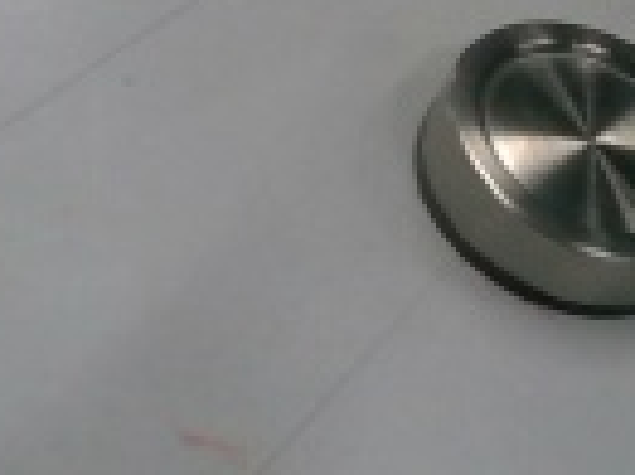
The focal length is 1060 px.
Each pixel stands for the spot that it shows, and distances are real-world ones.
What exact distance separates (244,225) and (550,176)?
0.220ft

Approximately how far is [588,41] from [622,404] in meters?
0.090

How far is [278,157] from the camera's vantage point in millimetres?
241

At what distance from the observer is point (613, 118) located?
248 mm

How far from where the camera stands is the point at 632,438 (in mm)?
220

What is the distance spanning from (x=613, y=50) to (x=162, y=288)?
12.7 cm

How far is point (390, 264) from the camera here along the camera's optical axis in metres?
0.230

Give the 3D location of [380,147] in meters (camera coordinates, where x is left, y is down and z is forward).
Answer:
(-0.015, -0.021, 0.251)

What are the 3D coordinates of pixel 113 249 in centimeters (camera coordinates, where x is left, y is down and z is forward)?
(4.2, 0.2, 21.5)

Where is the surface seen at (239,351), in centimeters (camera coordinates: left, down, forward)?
(1.6, 2.2, 20.9)

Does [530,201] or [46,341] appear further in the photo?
[530,201]

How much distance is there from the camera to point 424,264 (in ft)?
0.764

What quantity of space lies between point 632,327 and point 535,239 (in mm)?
34

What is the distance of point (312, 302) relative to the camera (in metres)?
0.220

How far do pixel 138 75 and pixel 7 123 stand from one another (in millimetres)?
34

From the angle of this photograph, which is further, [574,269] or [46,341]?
[574,269]

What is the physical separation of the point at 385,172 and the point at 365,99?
2.3cm

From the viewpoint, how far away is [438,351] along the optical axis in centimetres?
22.1

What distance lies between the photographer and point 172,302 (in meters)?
0.211

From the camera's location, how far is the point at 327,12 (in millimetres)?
274
